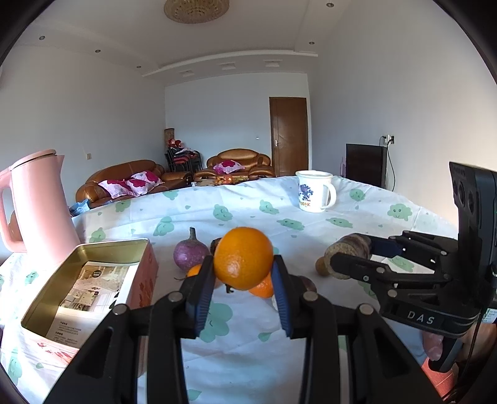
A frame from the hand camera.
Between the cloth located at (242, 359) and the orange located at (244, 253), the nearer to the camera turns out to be the orange.
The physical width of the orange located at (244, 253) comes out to 33 mm.
